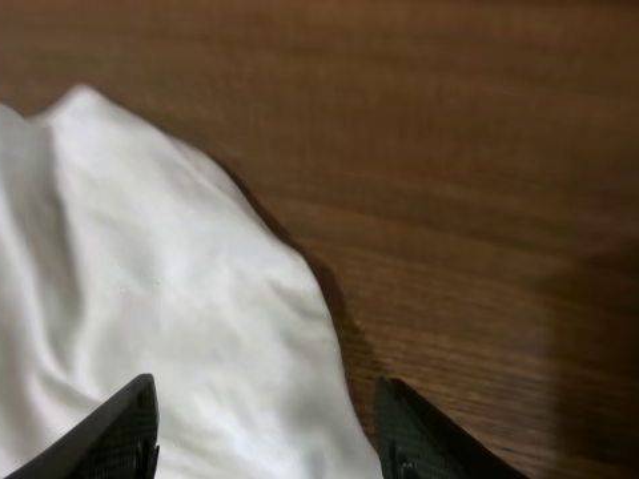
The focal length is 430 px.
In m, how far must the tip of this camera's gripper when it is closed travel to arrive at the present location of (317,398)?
0.053

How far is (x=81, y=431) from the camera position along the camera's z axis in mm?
63

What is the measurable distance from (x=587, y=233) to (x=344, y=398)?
0.100 meters

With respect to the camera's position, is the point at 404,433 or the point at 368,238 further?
the point at 368,238

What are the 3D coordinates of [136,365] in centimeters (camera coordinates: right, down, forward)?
(-6.7, 4.6, 15.1)

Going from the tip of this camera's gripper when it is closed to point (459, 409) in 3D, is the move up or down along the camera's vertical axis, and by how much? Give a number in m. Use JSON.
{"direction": "down", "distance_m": 0.020}

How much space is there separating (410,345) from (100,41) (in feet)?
0.614

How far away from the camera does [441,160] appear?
16.6 cm

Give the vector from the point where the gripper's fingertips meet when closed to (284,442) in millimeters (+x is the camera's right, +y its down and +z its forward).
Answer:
(-2, 33, 48)

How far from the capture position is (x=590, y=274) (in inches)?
6.02

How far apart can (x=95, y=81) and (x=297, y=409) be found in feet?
0.534

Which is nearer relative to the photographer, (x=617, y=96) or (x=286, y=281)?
(x=286, y=281)

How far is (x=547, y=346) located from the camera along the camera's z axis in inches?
5.81

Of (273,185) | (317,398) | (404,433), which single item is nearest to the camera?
(404,433)

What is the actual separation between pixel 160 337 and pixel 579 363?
14.1cm

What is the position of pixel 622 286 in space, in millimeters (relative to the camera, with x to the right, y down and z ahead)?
(99, 16, 152)

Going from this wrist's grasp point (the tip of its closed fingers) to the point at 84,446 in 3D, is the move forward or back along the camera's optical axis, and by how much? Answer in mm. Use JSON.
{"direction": "back", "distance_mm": 36}

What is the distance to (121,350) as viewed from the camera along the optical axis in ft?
0.501

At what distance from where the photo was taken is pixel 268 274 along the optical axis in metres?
0.151

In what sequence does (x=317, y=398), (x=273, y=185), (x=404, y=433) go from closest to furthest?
(x=404, y=433) < (x=317, y=398) < (x=273, y=185)

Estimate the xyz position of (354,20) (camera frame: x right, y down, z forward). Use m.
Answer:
(0.015, -0.092, 0.183)

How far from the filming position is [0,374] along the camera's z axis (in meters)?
0.152

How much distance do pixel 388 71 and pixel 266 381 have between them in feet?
0.421

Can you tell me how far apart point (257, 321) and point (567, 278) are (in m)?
0.106

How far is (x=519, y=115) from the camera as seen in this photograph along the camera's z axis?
0.169 m

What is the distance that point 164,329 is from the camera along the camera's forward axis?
0.506 ft

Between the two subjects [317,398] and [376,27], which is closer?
[317,398]
